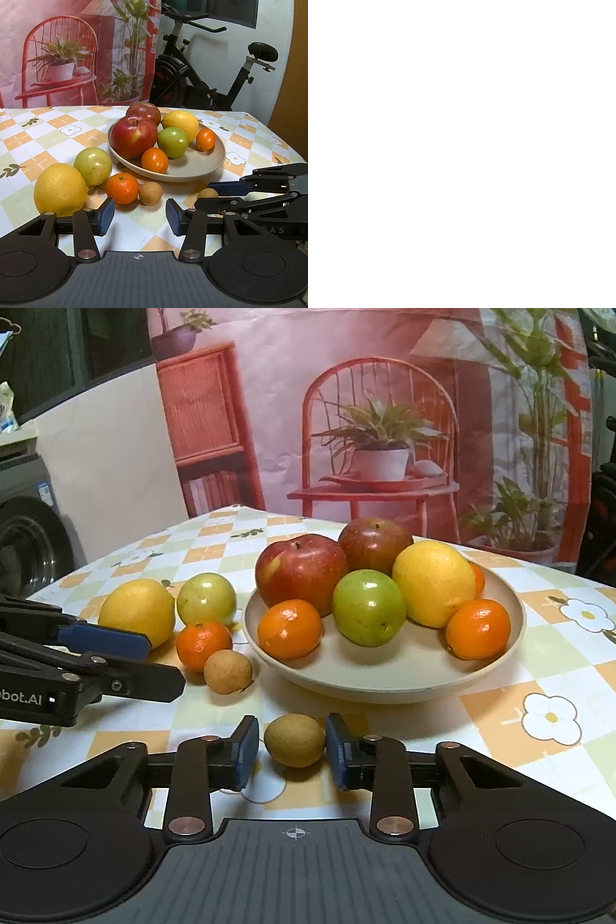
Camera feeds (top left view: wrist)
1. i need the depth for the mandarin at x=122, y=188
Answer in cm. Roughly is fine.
18 centimeters
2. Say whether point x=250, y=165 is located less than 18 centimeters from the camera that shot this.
No
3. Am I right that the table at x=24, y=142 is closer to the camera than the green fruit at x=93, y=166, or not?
No
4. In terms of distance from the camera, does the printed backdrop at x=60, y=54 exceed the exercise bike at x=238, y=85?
No
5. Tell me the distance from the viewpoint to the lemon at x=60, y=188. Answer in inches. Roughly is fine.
6 inches
